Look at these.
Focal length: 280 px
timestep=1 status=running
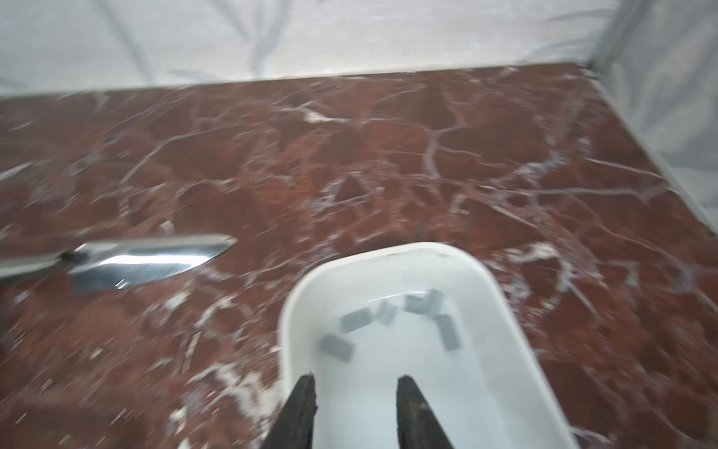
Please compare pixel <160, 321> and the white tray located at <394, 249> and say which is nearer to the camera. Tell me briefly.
The white tray located at <394, 249>, it seems.
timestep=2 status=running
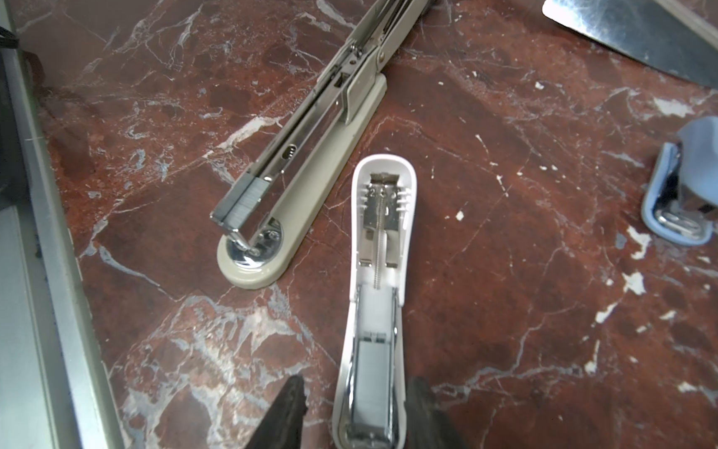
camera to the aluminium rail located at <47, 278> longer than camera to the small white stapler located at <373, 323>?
Yes
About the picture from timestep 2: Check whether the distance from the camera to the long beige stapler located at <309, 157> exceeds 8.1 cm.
Yes
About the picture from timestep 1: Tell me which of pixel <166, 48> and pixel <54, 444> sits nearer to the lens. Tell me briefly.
Pixel <54, 444>, it seems.
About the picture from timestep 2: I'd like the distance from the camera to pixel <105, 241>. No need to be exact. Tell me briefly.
Roughly 15 cm.
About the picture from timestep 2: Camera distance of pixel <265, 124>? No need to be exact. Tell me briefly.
Around 19 cm.
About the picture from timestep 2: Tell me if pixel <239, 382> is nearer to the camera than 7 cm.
No
